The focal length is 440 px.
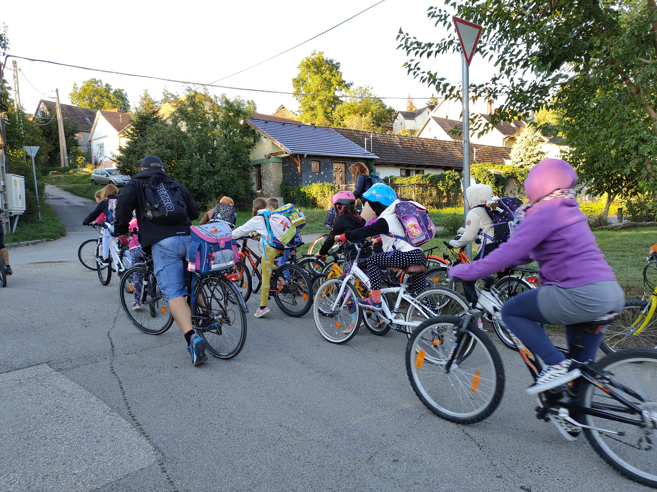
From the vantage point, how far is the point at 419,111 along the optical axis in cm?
7419

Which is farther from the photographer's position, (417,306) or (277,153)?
(277,153)

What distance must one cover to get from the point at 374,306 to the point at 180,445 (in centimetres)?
242

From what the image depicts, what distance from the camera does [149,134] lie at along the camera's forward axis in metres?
27.2

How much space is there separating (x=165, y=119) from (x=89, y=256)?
22.3 metres

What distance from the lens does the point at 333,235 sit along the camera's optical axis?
584 centimetres

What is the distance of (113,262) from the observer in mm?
8078

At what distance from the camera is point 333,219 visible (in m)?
6.22

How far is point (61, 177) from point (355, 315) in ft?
154

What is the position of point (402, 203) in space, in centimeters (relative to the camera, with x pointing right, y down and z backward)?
(82, -47, -480)

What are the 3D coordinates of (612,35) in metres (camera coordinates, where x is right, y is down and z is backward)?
(3.39, -2.52, -5.21)

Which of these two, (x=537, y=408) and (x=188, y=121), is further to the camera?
(x=188, y=121)

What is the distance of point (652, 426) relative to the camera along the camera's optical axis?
7.89ft

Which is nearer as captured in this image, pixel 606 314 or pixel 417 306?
pixel 606 314

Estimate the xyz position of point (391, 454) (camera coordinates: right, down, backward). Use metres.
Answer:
(0.40, 1.33, -2.79)

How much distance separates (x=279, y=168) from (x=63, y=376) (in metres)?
25.8

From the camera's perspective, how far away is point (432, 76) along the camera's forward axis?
240 inches

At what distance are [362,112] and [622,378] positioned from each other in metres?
58.9

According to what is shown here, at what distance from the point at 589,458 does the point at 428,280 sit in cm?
280

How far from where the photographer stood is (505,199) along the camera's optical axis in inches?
189

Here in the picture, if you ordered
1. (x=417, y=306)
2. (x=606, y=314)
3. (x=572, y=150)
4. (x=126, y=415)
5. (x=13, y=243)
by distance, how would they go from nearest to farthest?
1. (x=606, y=314)
2. (x=126, y=415)
3. (x=417, y=306)
4. (x=572, y=150)
5. (x=13, y=243)

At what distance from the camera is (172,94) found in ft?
91.7

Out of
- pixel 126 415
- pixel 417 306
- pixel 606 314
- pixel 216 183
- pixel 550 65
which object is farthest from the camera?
pixel 216 183
